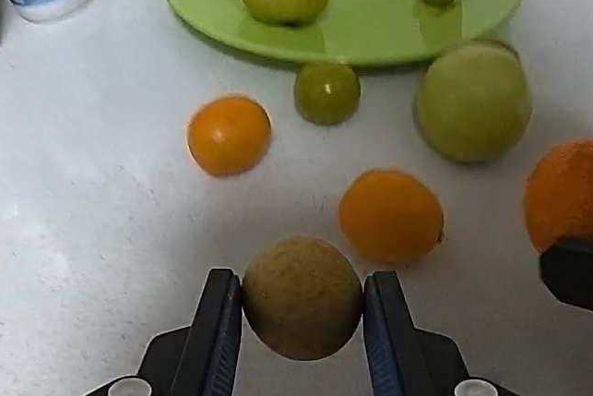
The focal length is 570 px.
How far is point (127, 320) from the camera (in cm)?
18.9
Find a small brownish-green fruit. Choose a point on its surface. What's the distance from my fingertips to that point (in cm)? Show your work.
Where the fingertips would meet: at (299, 291), depth ≈ 13.1 cm
Small brownish-green fruit: at (302, 295), depth ≈ 11.3 cm
Forward = object depth - fingertip depth = 11.3 - 13.1 = -1.8 cm
Right of the fingertips ≈ 0.1 cm
Down from the fingertips ≈ -0.4 cm
Straight-line distance = √(forward² + right² + down²) = √((-1.8)² + 0.1² + (-0.4)²) = 1.8 cm
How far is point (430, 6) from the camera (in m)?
0.317
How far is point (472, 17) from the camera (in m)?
0.290
